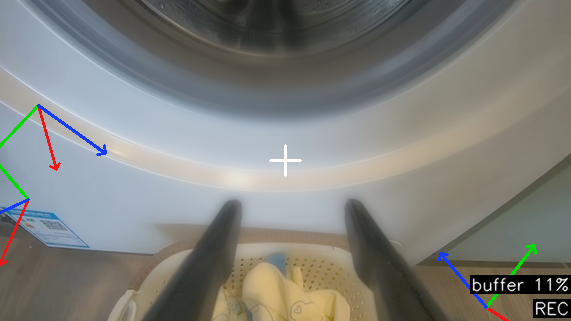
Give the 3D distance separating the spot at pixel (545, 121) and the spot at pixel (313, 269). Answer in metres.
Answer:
0.292
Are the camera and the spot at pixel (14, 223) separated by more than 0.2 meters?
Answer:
Yes
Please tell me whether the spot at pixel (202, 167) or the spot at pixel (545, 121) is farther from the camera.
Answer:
spot at pixel (202, 167)
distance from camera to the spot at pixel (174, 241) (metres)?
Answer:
0.382
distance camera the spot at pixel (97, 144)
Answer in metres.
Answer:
0.237
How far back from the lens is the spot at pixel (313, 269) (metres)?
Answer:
0.360
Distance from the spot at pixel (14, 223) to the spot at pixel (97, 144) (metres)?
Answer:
0.335
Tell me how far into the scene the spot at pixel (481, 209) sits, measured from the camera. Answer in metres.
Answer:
0.297
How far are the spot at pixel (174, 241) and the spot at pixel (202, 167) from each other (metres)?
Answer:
0.172
